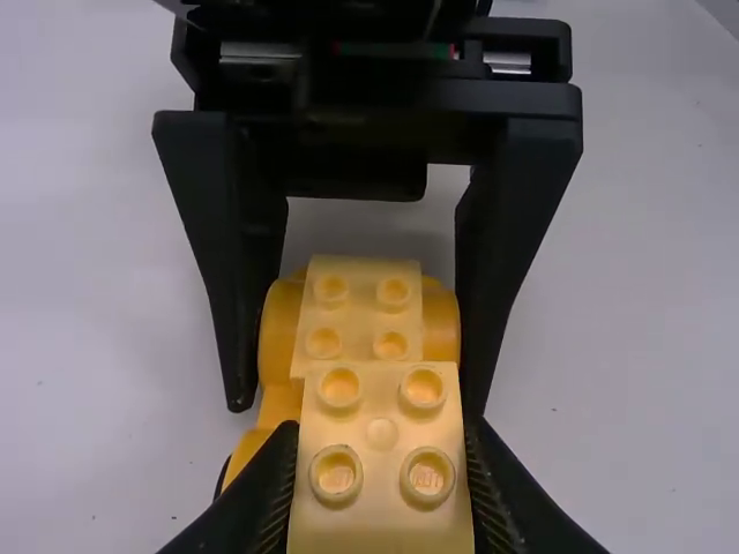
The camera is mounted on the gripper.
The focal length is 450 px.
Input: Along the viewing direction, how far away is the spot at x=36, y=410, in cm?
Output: 14 centimetres
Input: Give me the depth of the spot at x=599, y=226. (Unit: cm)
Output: 19 centimetres
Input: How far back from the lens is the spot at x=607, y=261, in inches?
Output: 7 inches
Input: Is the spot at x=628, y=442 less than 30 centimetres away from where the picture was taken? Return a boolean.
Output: true
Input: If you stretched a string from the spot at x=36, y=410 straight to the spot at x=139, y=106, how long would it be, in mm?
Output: 163 millimetres
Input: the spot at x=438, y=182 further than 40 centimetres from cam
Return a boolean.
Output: false
